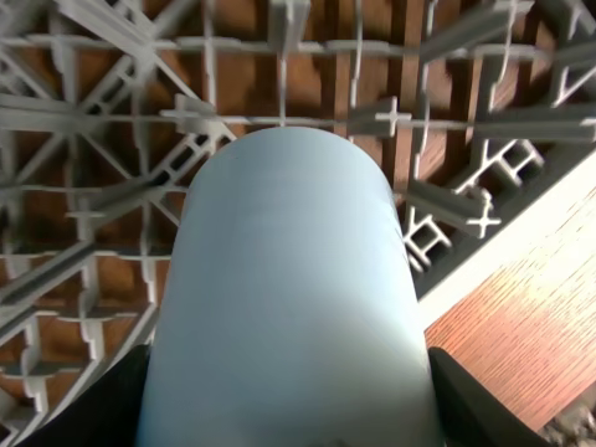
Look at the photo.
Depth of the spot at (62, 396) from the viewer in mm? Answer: roughly 256 mm
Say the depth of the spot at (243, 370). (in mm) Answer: roughly 66 mm
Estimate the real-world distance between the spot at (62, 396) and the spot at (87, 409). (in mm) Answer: roughly 241 mm
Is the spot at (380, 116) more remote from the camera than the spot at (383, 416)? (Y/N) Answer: Y
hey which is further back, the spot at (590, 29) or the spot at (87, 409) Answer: the spot at (590, 29)
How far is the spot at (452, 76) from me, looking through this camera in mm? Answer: roughly 230 mm
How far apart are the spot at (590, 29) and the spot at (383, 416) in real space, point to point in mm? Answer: roughly 249 mm
